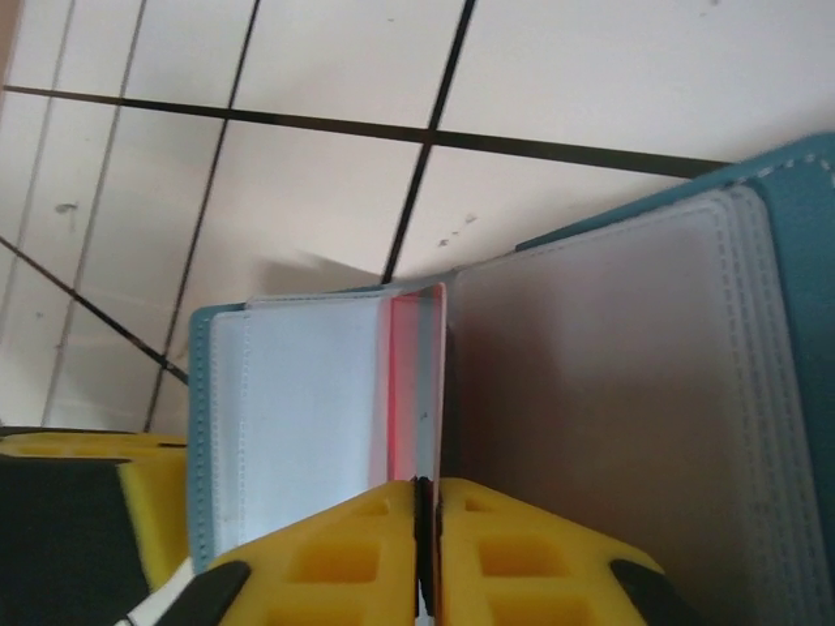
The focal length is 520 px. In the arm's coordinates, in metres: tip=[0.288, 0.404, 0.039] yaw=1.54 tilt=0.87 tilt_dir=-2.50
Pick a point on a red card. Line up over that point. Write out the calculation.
Red card: pixel (415, 378)
Where the gripper would land: (497, 490)
Gap right in the image ~ -0.018 m
Gap up in the image ~ 0.024 m
Image right, in the arm's axes = (cos(yaw), sin(yaw)) = (cos(1.54), sin(1.54)) = (0.031, 1.000)
Image up, in the arm's axes = (-sin(yaw), cos(yaw)) = (-1.000, 0.031)
Move = gap right * image right + gap up * image up = -0.018 * (0.031, 1.000) + 0.024 * (-1.000, 0.031) = (-0.025, -0.017) m
New position = tip + move = (0.288, 0.404) + (-0.025, -0.017) = (0.263, 0.387) m
Distance to move = sqrt((-0.025)**2 + (-0.017)**2) = 0.030 m
Already lined up (within 0.02 m)? 0.030 >= 0.02, so no
